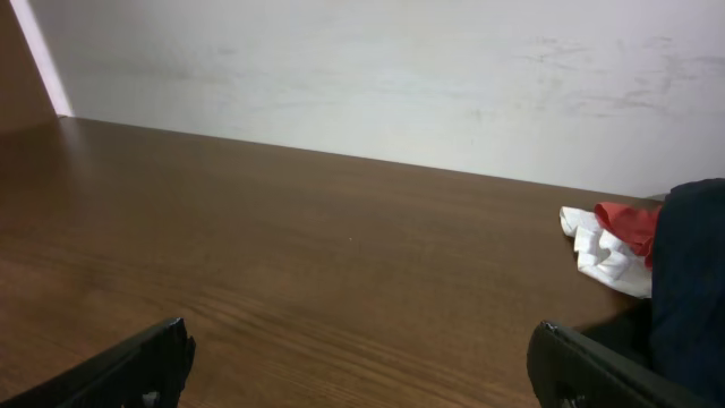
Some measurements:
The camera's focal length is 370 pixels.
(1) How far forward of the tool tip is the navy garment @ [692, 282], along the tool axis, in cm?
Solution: 17.6 centimeters
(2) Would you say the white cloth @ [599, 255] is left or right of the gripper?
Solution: Right
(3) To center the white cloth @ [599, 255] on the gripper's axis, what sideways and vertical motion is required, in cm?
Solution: Right by 25.8 centimeters / down by 14.4 centimeters
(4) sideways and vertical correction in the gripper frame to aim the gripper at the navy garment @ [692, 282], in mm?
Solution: Right by 274 millimeters / down by 113 millimeters
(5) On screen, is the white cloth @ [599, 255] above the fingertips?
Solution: Yes
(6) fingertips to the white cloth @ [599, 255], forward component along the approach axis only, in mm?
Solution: 265 millimeters
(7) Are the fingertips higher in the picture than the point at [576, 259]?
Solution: No
